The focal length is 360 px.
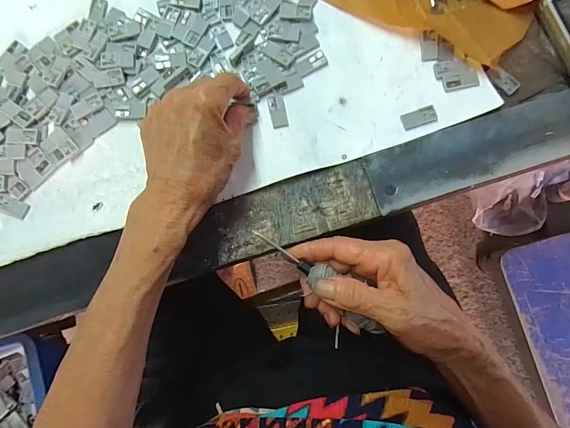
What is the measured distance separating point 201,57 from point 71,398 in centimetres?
27.3

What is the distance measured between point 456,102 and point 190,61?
23.0 centimetres

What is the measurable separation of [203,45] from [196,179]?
155 mm

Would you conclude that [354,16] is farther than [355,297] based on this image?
Yes

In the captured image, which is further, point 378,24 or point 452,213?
point 452,213

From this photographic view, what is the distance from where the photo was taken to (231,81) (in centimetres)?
25.3

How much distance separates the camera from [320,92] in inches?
12.21

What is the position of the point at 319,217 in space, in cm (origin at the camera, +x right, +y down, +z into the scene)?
(2.9, 0.3, 29.6)

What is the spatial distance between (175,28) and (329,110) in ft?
0.514

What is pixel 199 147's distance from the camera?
229 mm

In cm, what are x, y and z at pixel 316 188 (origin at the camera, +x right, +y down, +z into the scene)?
(2.7, -2.1, 30.0)

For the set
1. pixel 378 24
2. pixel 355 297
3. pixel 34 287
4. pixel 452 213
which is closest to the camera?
pixel 355 297

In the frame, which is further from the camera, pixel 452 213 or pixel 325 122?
pixel 452 213

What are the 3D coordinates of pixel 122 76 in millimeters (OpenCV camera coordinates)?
(-142, -120, 312)

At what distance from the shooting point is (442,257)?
3.096 feet

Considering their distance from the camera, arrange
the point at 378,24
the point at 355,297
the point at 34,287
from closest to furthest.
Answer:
the point at 355,297 → the point at 34,287 → the point at 378,24

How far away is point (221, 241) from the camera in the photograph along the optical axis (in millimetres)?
297

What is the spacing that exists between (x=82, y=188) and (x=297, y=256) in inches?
7.72

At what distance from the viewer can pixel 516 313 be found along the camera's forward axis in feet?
2.620

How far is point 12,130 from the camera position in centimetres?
30.9

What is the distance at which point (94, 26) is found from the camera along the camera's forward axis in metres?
0.322

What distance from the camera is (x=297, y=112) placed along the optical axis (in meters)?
0.305

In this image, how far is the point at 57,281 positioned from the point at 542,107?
423mm
